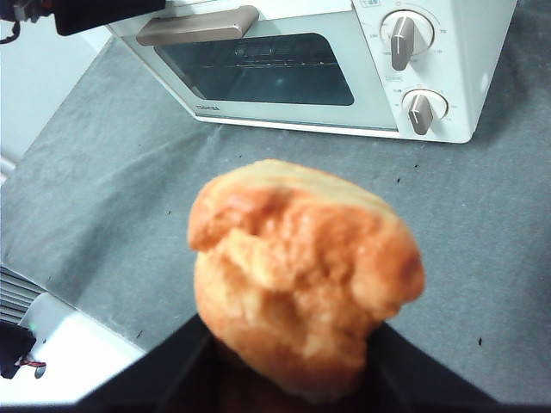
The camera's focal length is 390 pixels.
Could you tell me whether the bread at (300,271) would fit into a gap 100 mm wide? yep
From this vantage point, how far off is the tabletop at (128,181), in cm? Looks like 59.9 cm.
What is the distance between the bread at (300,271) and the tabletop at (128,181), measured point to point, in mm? My estimate is 577 mm.
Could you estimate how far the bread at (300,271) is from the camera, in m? The bread at (300,271) sits about 0.076 m away.
